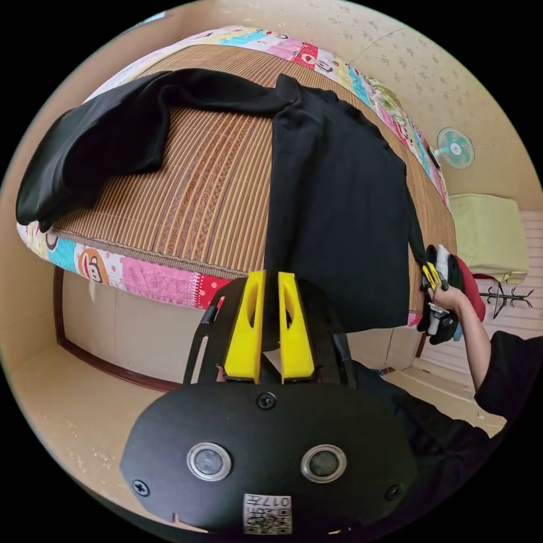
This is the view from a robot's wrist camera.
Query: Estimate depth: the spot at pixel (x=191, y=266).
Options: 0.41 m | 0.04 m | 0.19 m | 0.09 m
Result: 0.19 m
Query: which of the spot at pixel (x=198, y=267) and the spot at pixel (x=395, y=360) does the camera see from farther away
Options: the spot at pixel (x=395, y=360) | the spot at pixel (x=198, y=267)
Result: the spot at pixel (x=395, y=360)
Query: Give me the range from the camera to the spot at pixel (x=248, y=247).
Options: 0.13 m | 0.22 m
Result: 0.22 m
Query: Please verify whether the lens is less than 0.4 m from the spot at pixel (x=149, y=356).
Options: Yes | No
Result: No
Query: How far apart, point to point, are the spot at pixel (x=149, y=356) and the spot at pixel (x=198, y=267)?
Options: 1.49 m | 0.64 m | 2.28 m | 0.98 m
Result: 0.98 m
